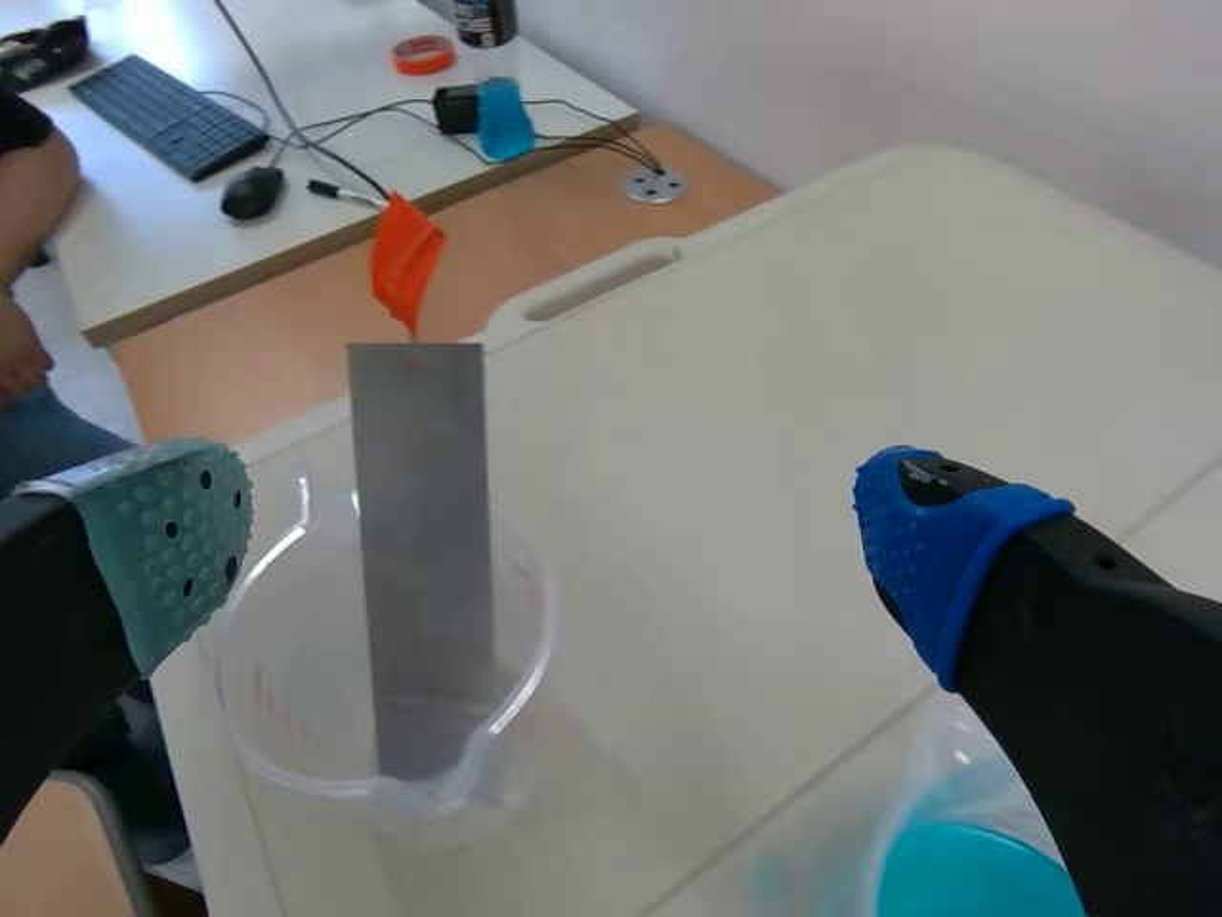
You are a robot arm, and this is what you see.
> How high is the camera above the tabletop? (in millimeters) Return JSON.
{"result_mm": 270}
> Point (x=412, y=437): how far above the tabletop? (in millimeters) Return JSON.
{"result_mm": 103}
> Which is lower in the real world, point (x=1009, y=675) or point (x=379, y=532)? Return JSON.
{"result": "point (x=379, y=532)"}
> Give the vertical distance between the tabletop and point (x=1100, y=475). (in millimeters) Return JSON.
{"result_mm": 0}
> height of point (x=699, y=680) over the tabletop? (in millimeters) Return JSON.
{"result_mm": 0}
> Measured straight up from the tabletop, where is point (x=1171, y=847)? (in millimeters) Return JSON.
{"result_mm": 194}
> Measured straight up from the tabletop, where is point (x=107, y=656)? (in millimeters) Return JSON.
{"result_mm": 193}
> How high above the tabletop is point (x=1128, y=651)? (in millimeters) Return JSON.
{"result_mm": 201}
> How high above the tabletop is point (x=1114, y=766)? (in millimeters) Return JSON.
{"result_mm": 192}
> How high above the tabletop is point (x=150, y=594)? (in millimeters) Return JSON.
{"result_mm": 192}
